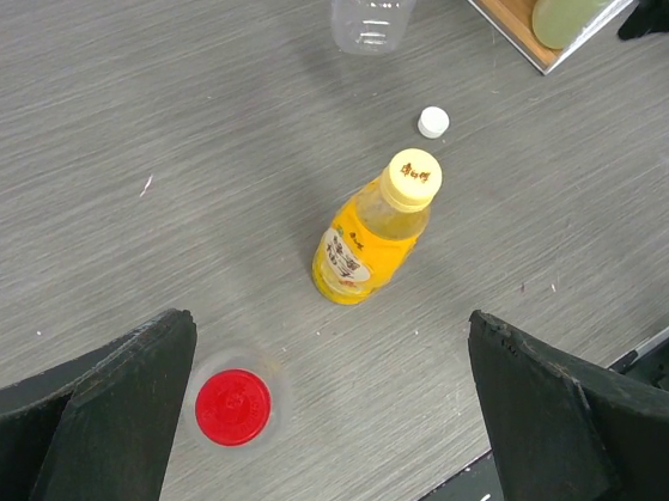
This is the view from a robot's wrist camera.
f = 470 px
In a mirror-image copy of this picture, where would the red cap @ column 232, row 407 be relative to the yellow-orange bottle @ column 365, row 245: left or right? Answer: right
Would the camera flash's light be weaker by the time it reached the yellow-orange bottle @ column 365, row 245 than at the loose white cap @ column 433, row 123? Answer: no
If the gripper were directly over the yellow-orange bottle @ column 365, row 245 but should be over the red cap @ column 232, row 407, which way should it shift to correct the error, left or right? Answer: left
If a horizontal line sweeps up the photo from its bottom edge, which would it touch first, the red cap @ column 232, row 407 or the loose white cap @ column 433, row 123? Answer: the red cap
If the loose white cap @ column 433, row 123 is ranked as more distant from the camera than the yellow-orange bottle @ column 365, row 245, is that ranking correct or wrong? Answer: correct
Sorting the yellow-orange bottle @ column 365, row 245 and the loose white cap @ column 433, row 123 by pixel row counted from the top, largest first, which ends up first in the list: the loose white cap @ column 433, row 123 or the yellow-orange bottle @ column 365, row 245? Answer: the yellow-orange bottle
